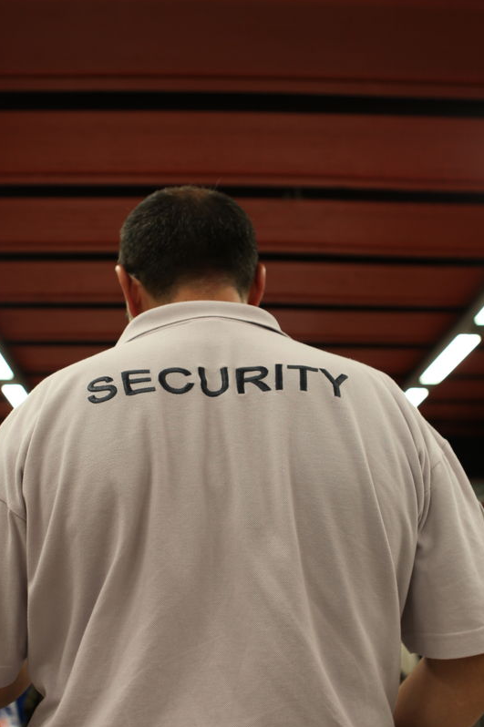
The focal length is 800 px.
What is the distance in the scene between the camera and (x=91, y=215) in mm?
5203

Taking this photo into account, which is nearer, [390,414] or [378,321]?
[390,414]

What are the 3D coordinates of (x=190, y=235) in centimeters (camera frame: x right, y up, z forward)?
(-8, 20, 125)

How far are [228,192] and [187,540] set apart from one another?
430cm

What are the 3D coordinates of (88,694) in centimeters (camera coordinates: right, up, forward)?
(-18, -40, 93)

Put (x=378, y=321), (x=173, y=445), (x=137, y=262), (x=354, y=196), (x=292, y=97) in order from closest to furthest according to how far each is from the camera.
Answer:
(x=173, y=445) < (x=137, y=262) < (x=292, y=97) < (x=354, y=196) < (x=378, y=321)

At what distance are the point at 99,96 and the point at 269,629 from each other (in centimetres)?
371

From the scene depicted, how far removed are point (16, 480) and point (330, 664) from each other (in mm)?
466

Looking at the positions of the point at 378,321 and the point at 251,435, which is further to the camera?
the point at 378,321

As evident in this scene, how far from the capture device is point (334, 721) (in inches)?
36.1

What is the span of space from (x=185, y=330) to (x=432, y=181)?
413 centimetres

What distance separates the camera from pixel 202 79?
13.2ft

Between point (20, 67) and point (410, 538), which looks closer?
point (410, 538)

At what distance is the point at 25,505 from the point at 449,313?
625cm

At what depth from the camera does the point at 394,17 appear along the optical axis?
3.64m

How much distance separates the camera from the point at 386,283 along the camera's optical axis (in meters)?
6.32

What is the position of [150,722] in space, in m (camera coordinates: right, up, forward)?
(-0.10, -0.41, 0.90)

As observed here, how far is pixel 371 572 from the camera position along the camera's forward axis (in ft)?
3.32

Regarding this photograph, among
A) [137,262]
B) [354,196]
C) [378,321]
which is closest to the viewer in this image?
[137,262]

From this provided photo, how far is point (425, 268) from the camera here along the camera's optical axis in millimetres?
6061

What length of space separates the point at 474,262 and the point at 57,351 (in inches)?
150

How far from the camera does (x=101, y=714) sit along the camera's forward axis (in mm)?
907

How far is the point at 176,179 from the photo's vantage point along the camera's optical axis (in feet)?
16.1
